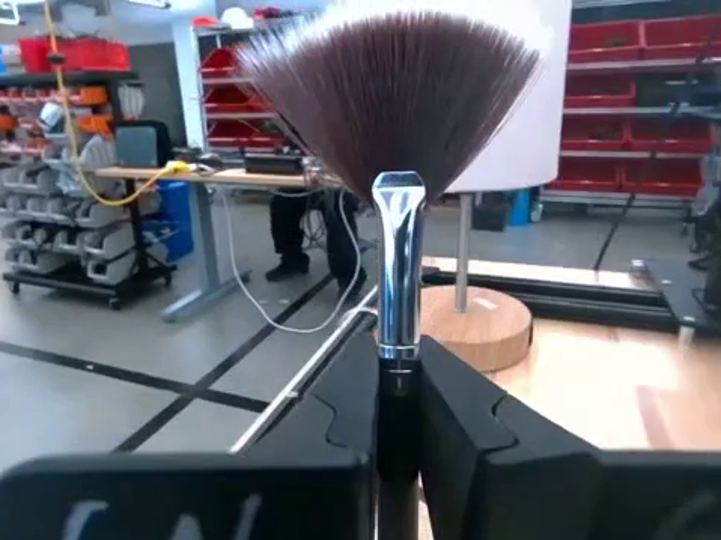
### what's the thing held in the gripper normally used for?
applying or dusting off makeup powder

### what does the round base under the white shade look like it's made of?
It looks like light-coloured wood.

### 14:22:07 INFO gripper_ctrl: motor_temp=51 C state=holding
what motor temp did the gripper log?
51 C

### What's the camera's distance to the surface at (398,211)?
about 0.09 m

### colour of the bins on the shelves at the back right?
red

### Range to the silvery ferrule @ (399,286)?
about 0.09 m

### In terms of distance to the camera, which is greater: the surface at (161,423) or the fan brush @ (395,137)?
the surface at (161,423)

